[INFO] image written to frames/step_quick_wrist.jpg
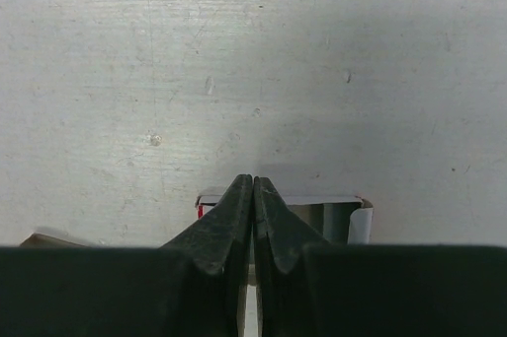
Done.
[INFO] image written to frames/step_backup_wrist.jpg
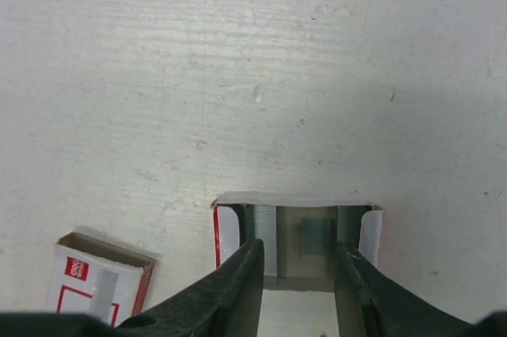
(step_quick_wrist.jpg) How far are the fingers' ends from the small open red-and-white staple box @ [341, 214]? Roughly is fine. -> approx. 4 cm
